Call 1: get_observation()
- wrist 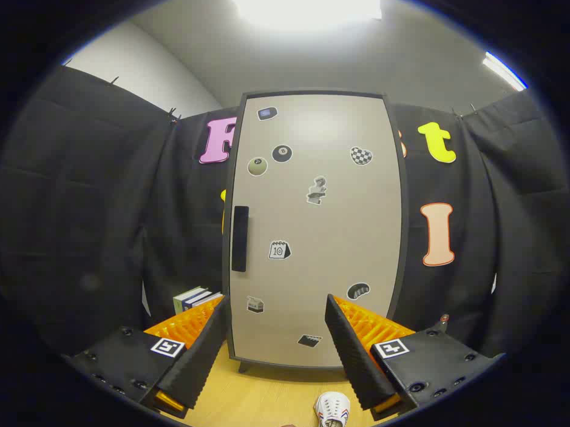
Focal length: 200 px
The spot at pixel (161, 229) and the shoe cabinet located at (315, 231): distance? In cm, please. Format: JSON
{"answer_cm": 88.4}
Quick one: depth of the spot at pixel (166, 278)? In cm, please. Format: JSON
{"answer_cm": 85.6}
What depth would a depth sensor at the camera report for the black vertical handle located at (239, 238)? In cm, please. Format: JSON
{"answer_cm": 37.3}
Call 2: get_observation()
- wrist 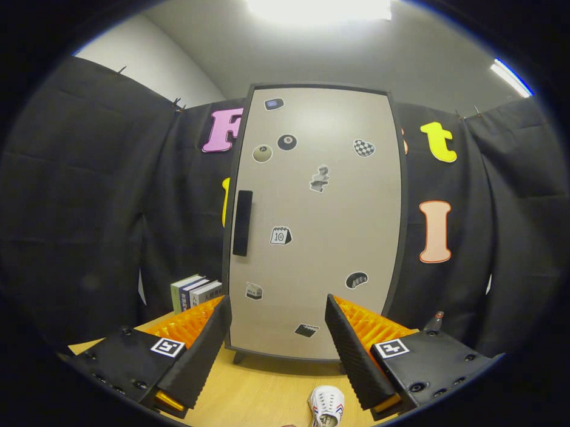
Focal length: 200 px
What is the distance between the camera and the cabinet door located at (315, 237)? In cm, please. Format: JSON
{"answer_cm": 38.5}
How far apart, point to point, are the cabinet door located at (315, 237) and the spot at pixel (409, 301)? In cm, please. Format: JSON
{"answer_cm": 77.0}
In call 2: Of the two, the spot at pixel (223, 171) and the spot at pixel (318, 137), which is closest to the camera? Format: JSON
{"answer": "spot at pixel (318, 137)"}
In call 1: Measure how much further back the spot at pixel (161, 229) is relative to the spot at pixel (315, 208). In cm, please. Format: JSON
{"answer_cm": 52.4}
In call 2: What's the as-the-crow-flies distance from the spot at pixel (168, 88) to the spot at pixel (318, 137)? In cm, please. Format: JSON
{"answer_cm": 167.4}
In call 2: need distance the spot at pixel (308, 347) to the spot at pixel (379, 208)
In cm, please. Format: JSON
{"answer_cm": 41.5}
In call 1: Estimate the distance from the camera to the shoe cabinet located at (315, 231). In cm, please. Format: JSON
{"answer_cm": 37.7}
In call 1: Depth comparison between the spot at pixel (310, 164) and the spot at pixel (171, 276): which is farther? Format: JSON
{"answer": "spot at pixel (171, 276)"}
